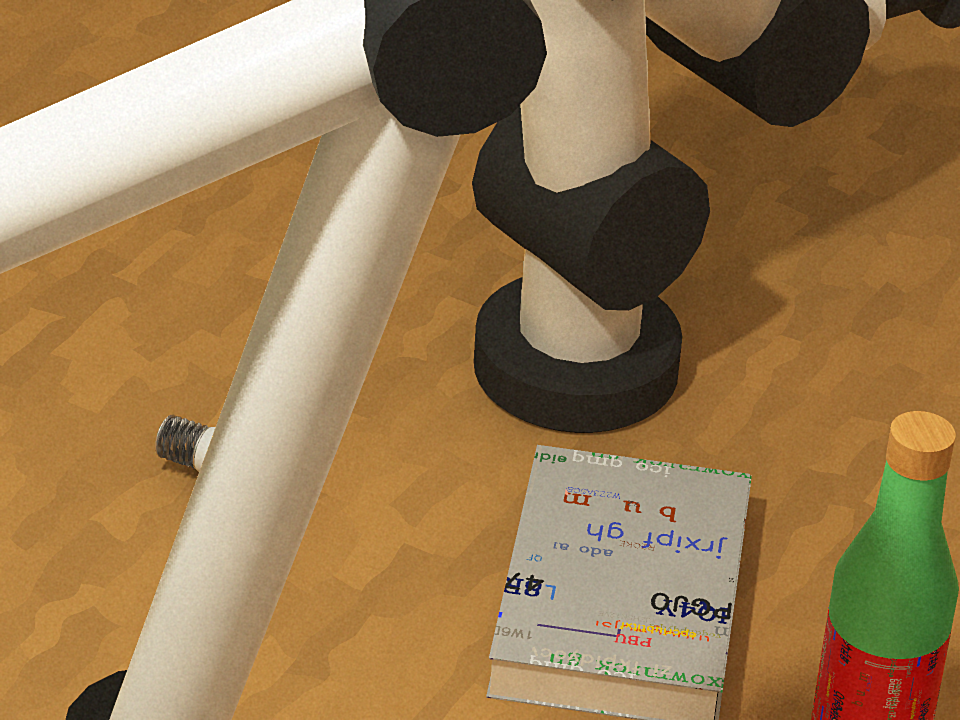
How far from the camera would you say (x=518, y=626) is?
1.592 metres

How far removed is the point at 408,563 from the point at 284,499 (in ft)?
1.454

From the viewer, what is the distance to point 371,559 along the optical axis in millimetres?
1671

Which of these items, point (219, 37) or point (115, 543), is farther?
point (115, 543)

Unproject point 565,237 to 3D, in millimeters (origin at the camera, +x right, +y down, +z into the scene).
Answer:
(47, -68, 1688)

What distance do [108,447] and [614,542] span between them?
0.301m

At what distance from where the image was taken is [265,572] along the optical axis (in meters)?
1.256

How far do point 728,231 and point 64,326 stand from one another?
0.425m

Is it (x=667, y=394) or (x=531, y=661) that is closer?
(x=531, y=661)

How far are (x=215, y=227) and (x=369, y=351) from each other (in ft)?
2.361

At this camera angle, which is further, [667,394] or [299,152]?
[299,152]

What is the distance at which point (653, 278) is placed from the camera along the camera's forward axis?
172.6 centimetres

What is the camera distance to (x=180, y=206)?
192.6 centimetres

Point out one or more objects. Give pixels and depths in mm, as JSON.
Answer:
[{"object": "book", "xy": [621, 587], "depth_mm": 1620}]

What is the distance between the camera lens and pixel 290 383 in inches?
47.29

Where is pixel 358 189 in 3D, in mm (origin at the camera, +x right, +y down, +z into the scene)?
(-46, -64, 1153)

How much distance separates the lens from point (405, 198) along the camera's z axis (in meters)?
1.157

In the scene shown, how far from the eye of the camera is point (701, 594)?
1.619 meters
